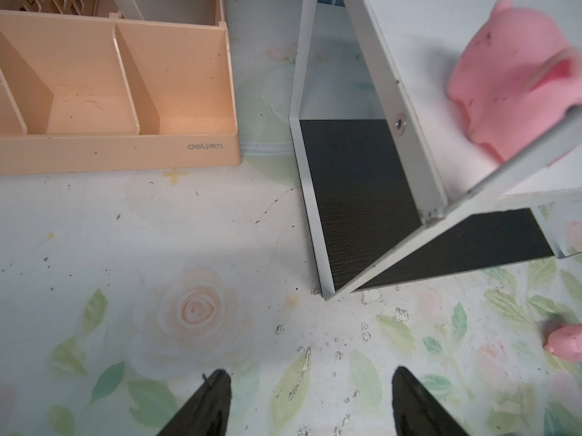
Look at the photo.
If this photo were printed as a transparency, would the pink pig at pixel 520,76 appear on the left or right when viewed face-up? right
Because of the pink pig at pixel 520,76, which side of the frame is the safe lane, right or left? left
